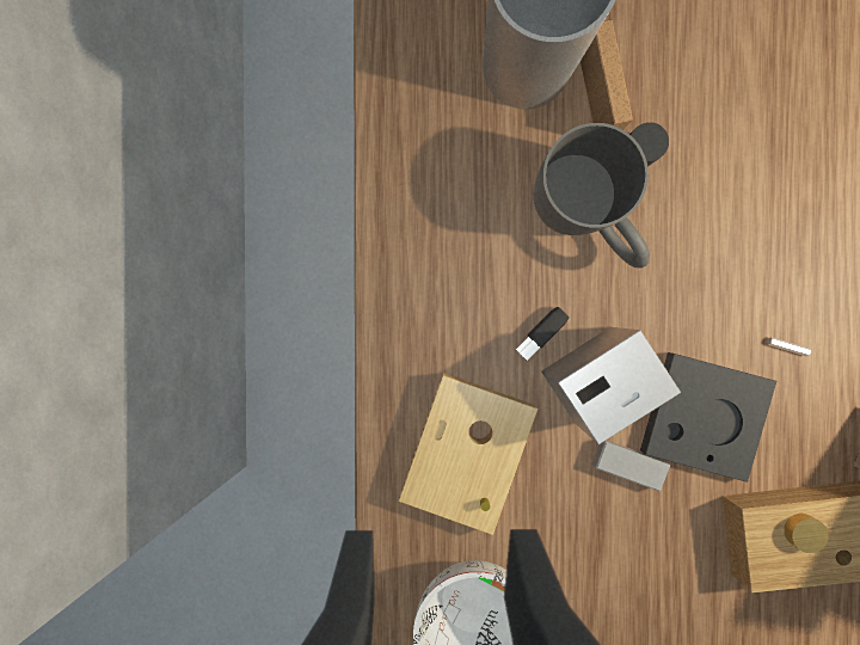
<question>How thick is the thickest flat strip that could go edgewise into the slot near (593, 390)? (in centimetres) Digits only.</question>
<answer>1.0</answer>
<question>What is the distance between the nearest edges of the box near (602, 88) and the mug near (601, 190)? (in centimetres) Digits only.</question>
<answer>1.0</answer>
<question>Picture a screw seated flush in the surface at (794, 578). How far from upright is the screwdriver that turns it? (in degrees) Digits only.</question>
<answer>0</answer>
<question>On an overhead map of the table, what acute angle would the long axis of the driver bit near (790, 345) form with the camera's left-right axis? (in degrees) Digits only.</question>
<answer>17</answer>
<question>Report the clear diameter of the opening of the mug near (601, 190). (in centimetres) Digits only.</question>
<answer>6.8</answer>
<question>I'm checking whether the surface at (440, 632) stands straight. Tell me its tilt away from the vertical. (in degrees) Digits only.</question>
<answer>31</answer>
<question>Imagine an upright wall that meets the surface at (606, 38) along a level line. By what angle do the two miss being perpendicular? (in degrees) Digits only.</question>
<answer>0</answer>
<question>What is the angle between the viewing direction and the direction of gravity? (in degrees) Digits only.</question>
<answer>2</answer>
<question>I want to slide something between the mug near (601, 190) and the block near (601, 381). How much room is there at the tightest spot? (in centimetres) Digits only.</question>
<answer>4.6</answer>
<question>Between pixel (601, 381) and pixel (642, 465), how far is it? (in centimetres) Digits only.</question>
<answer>8.8</answer>
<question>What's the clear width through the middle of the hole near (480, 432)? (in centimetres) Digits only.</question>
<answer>1.9</answer>
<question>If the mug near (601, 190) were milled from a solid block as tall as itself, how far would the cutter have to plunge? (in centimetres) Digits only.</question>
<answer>6.1</answer>
